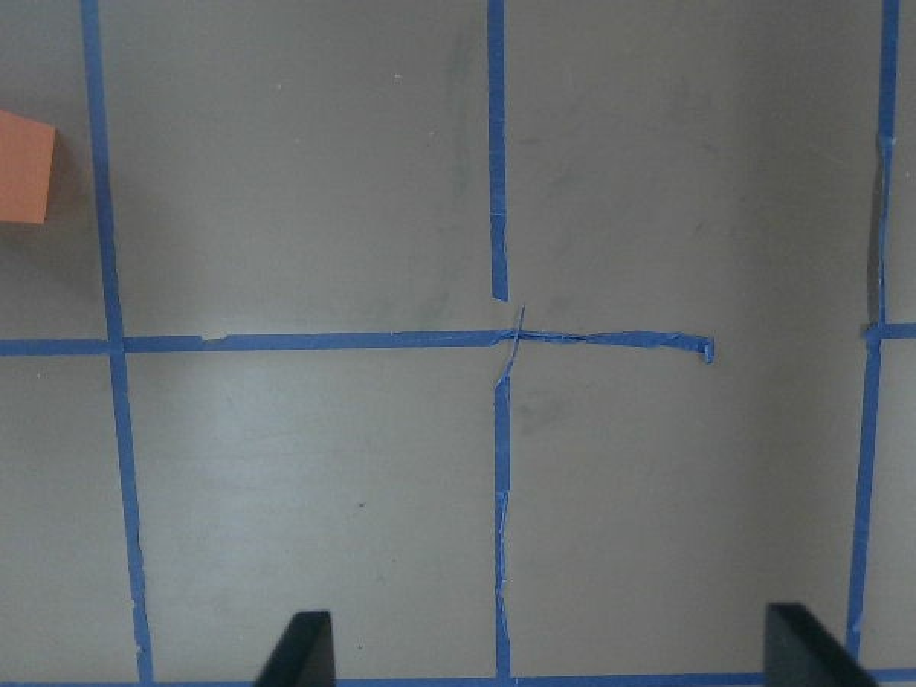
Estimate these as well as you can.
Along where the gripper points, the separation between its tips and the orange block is 26 centimetres.
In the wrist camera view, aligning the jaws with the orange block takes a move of 28 centimetres left and 16 centimetres up.
